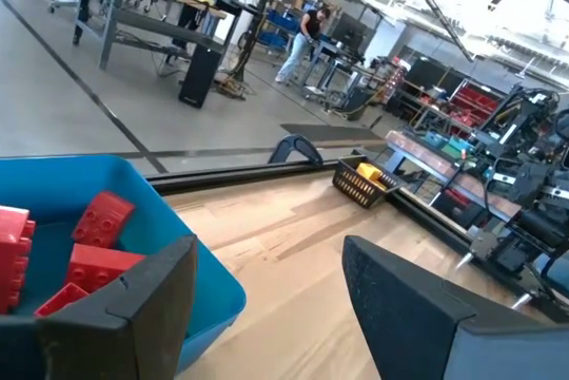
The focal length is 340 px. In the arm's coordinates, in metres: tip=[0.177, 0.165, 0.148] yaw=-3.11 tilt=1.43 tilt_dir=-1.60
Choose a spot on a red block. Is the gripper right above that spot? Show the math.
Red block: at (3, 239)
Where the gripper would land: below the image
Error right in the image ≈ -0.115 m
Error up in the image ≈ 0.063 m
Image right, in the arm's axes = (cos(yaw), sin(yaw)) = (cos(-3.11), sin(-3.11)) = (-1.000, -0.032)
Image up, in the arm's axes = (-sin(yaw), cos(yaw)) = (0.032, -1.000)
Move = error right · image right + error up · image up = -0.115 · (-1.000, -0.032) + 0.063 · (0.032, -1.000) = (0.117, -0.059) m
Target = tip + move = (0.177, 0.165) + (0.117, -0.059) = (0.294, 0.106) m
Length of the move = √(0.117² + (-0.059)²) = 0.131 m
Lined up (within 0.02 m)? 0.131 ≥ 0.02, so no
